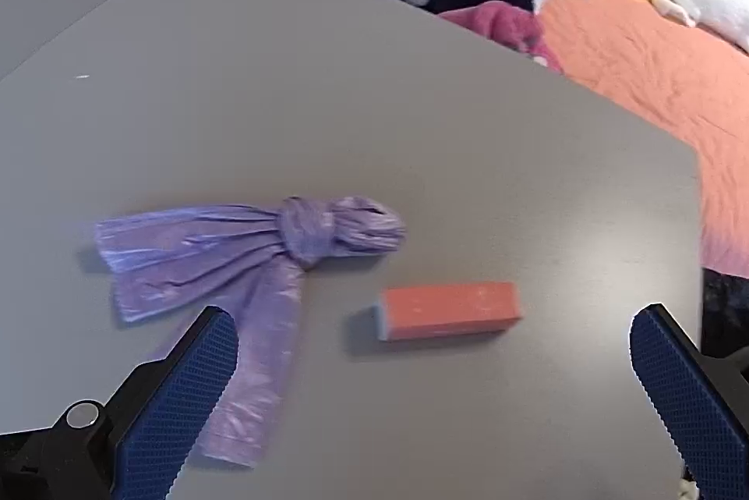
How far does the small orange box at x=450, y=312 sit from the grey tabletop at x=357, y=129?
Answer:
13.1 cm
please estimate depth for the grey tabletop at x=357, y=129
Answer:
28.7 cm
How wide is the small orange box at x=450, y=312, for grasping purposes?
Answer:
2.4 cm
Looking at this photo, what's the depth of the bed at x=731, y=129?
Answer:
99.2 cm
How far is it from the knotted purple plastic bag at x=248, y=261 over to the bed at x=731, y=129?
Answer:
113.0 cm
